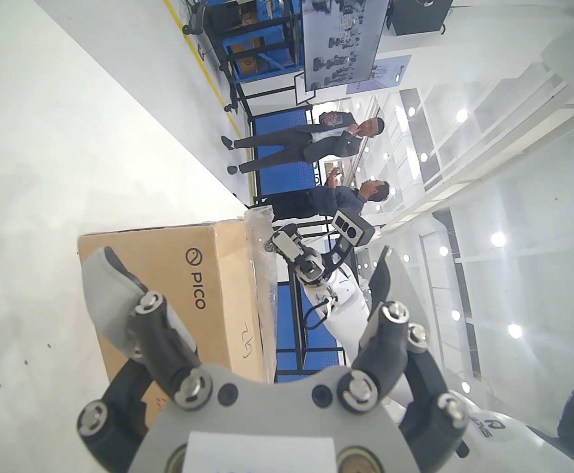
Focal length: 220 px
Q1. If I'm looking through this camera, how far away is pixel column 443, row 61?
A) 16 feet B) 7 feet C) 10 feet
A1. C

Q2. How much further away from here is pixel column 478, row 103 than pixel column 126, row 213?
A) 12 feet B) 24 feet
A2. A

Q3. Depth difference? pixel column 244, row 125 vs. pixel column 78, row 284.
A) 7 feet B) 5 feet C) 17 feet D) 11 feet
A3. D

